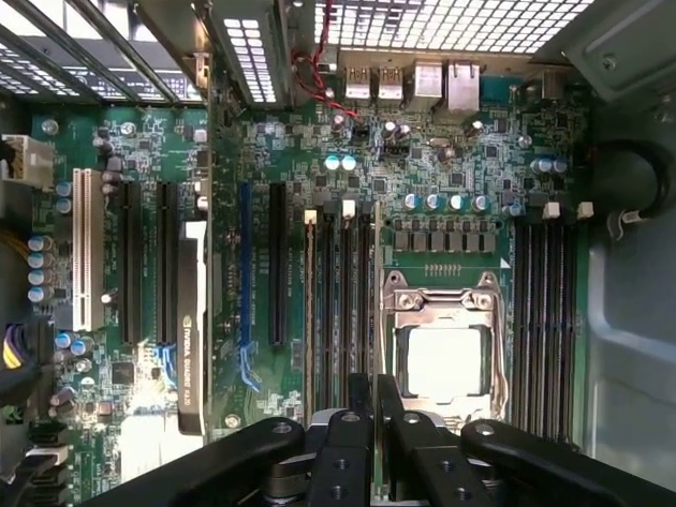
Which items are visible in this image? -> A green motherboard, a processor in its socket, memory slots, expansion slots, a graphics card, cables, a metal case and a black gripper are visible.
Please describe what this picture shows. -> The picture shows the inside of a computer case from above, with a green motherboard holding a processor, memory slots and a graphics card, and a black gripper reaching in from the bottom edge.
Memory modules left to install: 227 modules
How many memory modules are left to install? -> 227 modules
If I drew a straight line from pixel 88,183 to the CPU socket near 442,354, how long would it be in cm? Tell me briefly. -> Approximately 21.4 centimeters.
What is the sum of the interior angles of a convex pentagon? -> 540 degrees
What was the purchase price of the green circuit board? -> The photo cannot tell.
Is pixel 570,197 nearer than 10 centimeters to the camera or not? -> no
